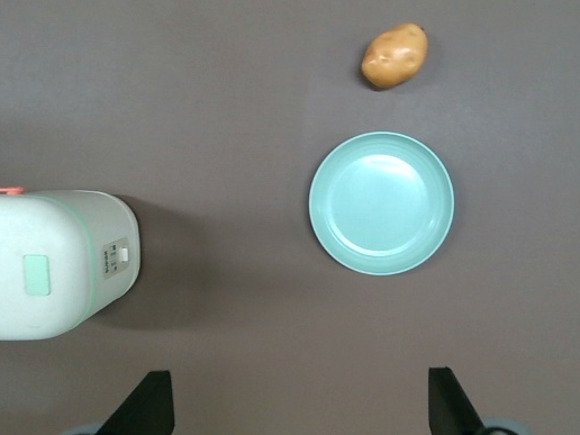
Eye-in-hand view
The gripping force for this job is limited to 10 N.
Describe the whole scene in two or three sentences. A potato and an empty turquoise plate sit on a plain grey-brown surface. A rounded white appliance with mint-green details is partly in view at the left edge. Two dark gripper fingers reach in from the bottom.
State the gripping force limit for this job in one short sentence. The gripping force limit is 10 N.
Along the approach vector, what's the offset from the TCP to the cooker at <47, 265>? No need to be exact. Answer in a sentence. The along-axis distance from the fingertips to the cooker at <47, 265> works out to 296 mm.
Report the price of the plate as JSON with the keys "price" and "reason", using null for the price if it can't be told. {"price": null, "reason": "The price can't be told from the photo."}
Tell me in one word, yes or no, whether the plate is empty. Yes
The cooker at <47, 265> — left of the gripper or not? Yep
